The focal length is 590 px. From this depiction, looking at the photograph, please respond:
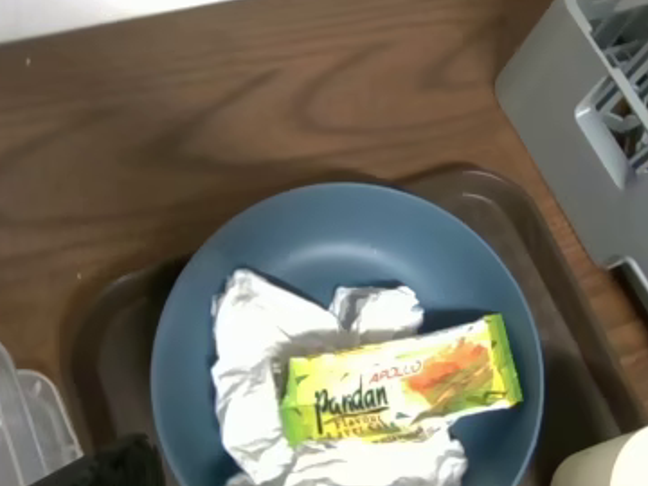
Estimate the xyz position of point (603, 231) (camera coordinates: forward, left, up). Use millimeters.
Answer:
(374, -189, 8)

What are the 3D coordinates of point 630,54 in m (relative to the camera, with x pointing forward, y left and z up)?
(0.448, -0.249, 0.154)

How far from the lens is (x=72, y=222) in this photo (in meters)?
0.36

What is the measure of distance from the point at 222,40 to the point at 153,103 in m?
0.07

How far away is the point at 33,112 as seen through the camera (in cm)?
38.6

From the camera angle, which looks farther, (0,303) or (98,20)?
(98,20)

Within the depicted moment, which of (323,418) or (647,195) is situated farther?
(647,195)

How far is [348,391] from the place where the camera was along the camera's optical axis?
1.018ft

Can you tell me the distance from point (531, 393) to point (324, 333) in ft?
0.39

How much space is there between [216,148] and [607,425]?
30.7 cm

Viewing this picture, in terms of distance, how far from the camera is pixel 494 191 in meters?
0.40

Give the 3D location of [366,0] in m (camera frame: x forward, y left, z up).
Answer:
(0.456, -0.034, 0.186)

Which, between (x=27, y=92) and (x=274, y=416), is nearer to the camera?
(x=274, y=416)

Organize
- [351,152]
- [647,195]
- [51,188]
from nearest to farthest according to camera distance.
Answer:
[647,195] → [51,188] → [351,152]

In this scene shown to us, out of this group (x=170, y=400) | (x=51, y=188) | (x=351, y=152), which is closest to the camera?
(x=170, y=400)

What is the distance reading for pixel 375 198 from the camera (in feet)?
1.10

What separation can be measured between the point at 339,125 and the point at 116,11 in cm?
16.3

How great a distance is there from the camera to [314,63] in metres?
0.43

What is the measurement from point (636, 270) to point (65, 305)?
344 mm

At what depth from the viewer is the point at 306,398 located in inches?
11.96

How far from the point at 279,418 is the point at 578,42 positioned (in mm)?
283

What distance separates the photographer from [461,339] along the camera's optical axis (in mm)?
327

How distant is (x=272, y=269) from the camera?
346 millimetres
